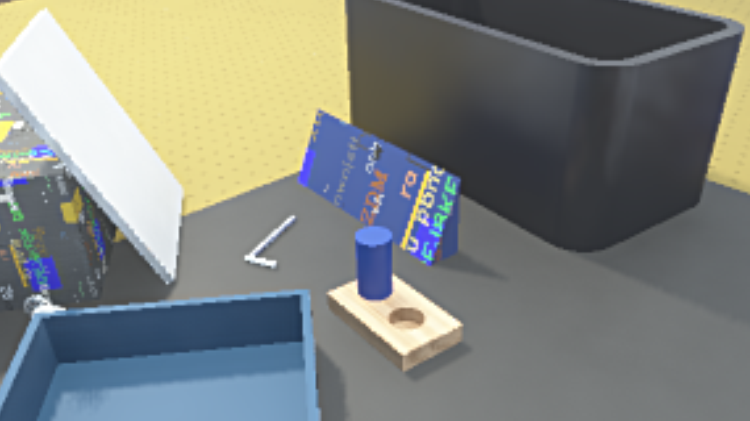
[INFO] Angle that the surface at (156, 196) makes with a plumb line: 25 deg
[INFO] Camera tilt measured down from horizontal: 29 deg
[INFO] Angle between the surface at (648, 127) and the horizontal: 90 deg
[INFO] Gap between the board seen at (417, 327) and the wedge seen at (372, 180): 3.1 centimetres
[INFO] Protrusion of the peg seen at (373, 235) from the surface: 3.3 centimetres
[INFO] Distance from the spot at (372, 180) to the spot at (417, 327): 12.1 centimetres
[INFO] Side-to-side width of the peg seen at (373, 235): 1.8 centimetres
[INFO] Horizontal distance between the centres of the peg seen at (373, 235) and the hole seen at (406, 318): 2.8 centimetres
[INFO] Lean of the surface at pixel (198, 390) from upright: 90 deg
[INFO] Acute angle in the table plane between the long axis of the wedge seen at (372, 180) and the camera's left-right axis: 52 deg
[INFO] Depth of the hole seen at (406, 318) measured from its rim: 0.9 centimetres
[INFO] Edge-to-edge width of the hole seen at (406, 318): 1.8 centimetres
